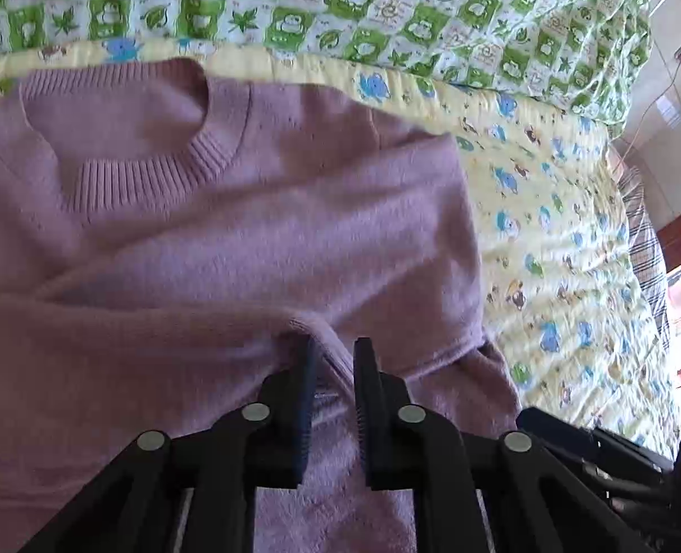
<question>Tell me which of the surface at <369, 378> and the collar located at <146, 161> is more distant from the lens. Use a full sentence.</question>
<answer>Comparing how far the surface at <369, 378> and the collar located at <146, 161> are from the camera, the farther is the collar located at <146, 161>.</answer>
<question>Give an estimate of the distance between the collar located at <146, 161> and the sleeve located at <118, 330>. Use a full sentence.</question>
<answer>The collar located at <146, 161> and the sleeve located at <118, 330> are 11.8 cm apart.</answer>
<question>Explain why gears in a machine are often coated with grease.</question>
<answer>Grease reduces friction and wear between the gear teeth as they turn.</answer>
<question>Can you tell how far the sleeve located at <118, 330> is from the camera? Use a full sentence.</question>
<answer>The depth at the sleeve located at <118, 330> is 14.2 cm.</answer>
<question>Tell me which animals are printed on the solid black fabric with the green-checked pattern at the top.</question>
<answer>The green-checked fabric at the top isn't solid black; it is green and white, with frog-like cartoon animals on it.</answer>
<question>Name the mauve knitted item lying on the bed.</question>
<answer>A sweater</answer>
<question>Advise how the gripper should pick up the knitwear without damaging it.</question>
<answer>Pinch a fold gently and lift slowly</answer>
